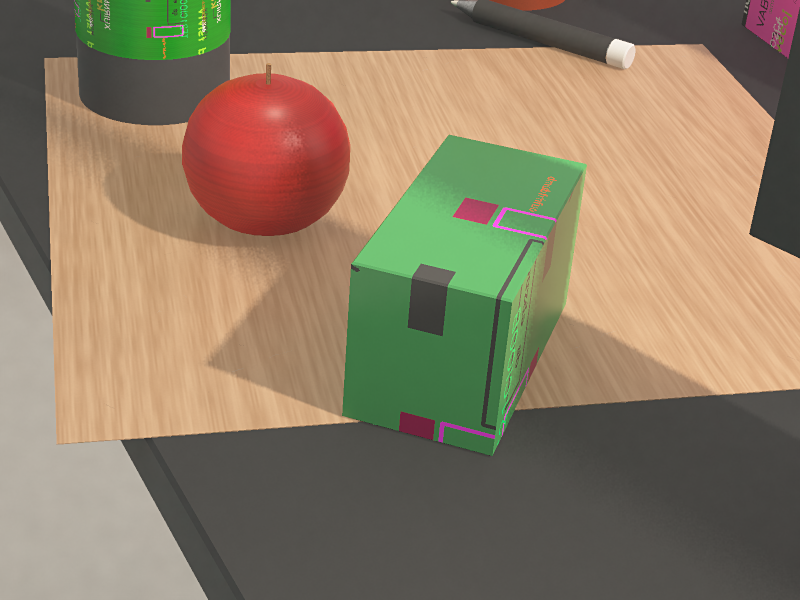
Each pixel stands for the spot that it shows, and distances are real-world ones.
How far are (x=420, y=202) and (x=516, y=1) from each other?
43.8 cm

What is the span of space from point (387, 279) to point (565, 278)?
5.31 inches

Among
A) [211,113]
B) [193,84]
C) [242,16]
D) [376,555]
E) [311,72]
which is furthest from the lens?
[242,16]

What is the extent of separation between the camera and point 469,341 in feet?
1.92

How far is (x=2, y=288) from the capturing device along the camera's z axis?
2.11 metres

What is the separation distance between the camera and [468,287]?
0.57 meters

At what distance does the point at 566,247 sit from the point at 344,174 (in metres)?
0.12

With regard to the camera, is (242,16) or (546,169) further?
(242,16)

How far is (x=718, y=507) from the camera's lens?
594 mm

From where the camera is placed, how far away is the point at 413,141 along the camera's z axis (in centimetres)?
85.0

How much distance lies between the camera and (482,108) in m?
0.89

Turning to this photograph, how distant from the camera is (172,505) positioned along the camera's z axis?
59.0 centimetres

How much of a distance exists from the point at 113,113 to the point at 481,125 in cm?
21.2

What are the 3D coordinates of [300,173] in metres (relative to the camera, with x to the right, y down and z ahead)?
(-0.047, -0.060, 0.705)

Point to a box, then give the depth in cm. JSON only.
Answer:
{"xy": [461, 293], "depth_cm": 57.5}

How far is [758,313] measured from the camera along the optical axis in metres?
0.72

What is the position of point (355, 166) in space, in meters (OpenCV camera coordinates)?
(-0.024, -0.073, 0.819)

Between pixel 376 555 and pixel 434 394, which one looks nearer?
pixel 376 555
